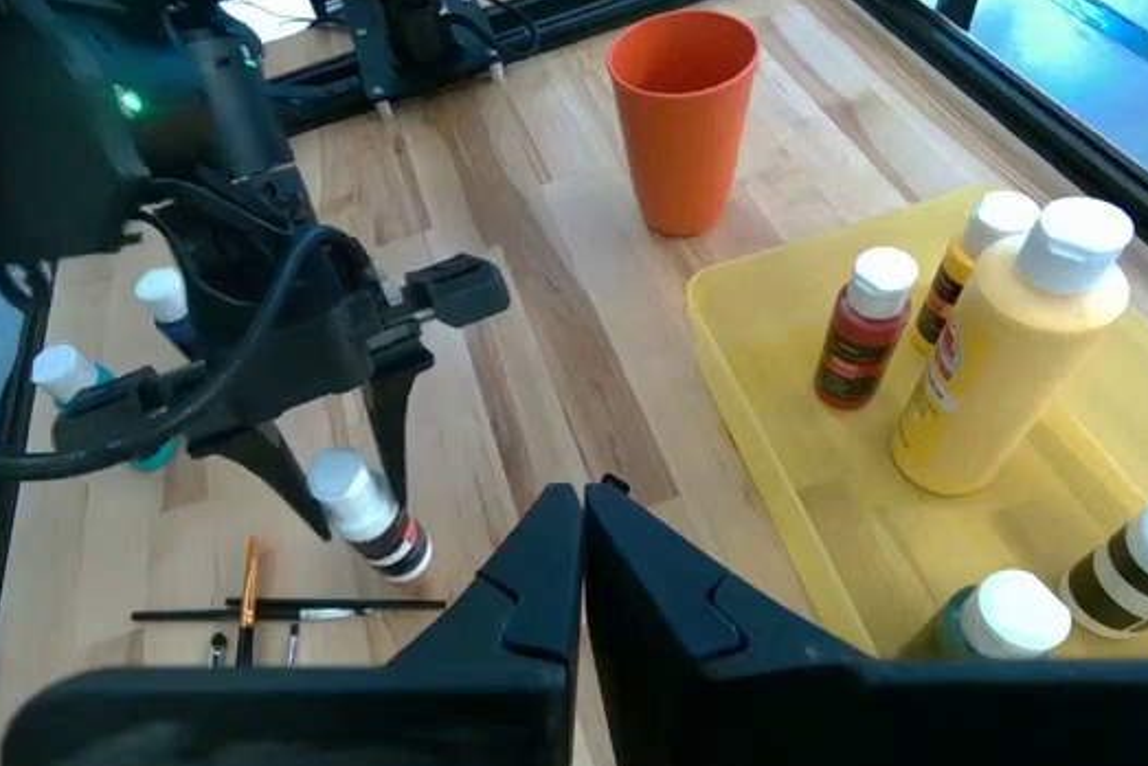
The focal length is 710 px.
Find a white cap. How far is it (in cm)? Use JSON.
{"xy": [1081, 235], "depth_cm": 23.6}
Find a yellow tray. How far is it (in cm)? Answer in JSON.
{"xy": [894, 543], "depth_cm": 35.2}
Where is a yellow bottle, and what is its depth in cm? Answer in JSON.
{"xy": [1006, 211], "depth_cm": 32.7}
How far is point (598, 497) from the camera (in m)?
0.10
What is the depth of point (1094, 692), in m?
0.04
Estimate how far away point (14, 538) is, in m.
0.45
